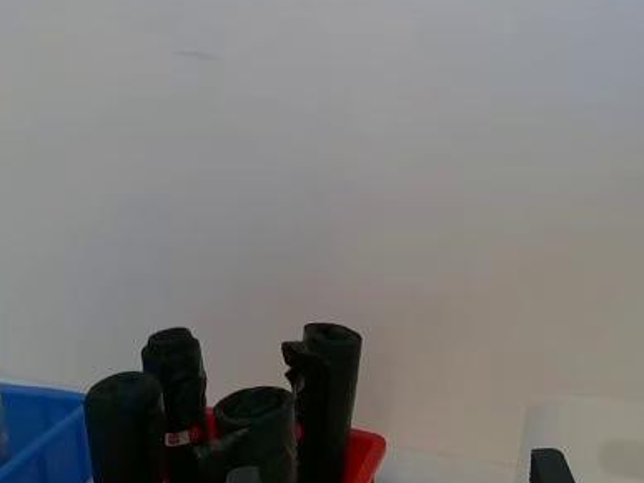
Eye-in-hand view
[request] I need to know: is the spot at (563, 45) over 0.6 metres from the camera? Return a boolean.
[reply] False
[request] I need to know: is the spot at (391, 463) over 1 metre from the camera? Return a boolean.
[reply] False
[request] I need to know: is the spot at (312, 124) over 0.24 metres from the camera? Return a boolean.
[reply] True
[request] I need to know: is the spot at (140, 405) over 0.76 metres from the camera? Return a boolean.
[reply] False
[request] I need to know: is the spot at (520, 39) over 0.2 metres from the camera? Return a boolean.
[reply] True
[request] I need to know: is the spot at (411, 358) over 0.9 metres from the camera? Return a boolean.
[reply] False
